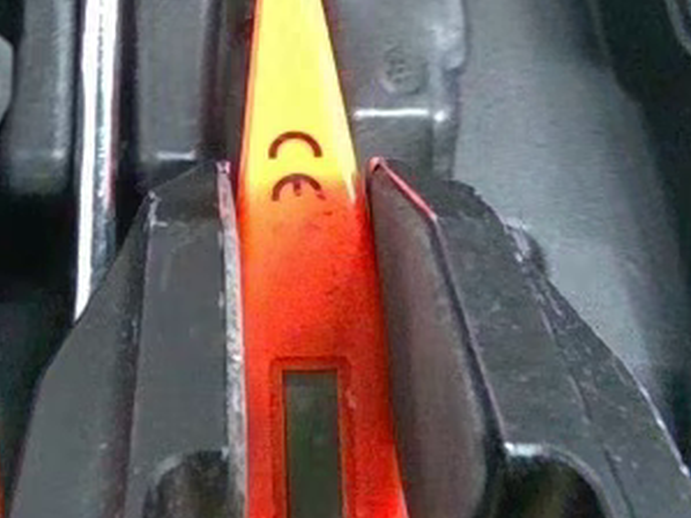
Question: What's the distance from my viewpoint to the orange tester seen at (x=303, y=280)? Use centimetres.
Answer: 9.3

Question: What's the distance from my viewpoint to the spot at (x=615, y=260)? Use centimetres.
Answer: 13.3

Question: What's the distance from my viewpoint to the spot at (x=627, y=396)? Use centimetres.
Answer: 7.1

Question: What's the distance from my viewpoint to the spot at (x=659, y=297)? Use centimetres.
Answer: 13.3

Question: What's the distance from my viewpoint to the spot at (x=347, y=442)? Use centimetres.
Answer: 9.0

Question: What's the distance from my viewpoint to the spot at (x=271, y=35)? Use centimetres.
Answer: 9.9

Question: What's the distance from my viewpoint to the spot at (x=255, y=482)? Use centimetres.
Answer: 8.7

